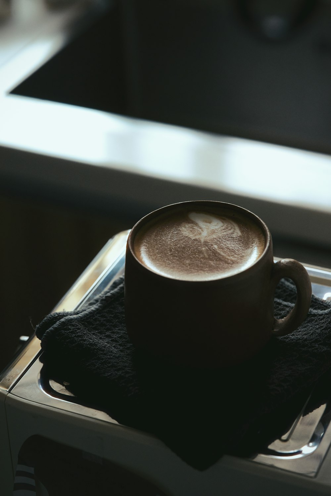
true width of the brown coffee mug located at (206, 284) - 0.099 m.
the mug rim located at (206, 204) maximum length - 0.089 m.
est. distance the mug handle located at (301, 295) to the brown coffee mug located at (206, 284) - 0.068 m.
